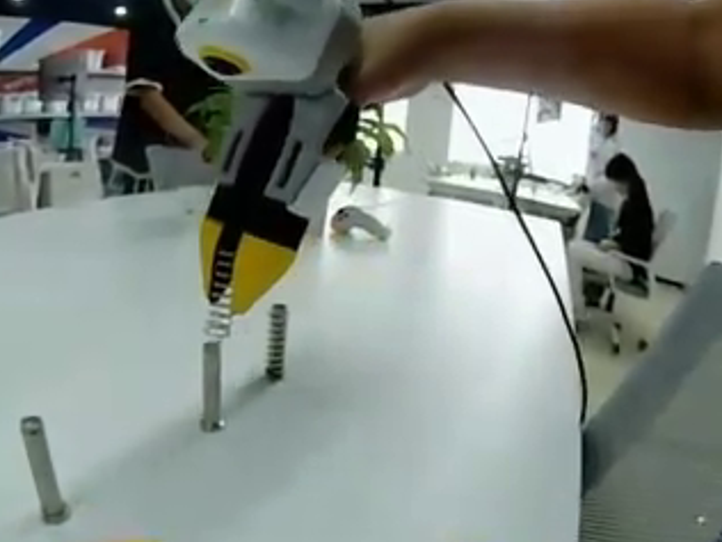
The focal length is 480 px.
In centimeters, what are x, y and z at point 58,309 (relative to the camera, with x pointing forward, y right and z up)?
(44.3, -32.1, -3.5)

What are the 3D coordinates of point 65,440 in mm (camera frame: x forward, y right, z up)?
(245, -182, -101)

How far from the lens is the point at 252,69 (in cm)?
21.8

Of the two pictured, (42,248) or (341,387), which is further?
(42,248)

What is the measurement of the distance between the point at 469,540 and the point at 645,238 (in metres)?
3.35

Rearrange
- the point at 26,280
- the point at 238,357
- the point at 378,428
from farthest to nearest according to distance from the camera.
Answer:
the point at 26,280, the point at 238,357, the point at 378,428

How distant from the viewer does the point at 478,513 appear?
0.24 m

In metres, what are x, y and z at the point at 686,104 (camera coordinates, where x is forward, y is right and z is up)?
(0.243, 0.207, 0.111)

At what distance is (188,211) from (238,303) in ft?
2.96

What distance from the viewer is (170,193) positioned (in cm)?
137.3

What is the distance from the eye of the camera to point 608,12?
0.23 meters

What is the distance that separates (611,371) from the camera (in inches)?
94.45

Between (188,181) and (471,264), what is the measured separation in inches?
39.54

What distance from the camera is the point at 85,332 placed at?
39.6cm

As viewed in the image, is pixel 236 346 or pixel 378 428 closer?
pixel 378 428

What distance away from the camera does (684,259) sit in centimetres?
415.2

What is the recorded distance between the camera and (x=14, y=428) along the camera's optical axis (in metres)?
0.24

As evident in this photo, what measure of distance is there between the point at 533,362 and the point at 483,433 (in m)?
0.16

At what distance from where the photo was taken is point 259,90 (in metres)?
0.26

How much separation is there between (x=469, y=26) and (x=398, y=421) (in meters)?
0.26

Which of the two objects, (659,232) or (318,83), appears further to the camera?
(659,232)

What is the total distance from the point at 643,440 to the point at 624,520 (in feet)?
0.22

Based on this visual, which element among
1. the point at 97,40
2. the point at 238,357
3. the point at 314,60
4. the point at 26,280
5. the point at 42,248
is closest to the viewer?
the point at 314,60
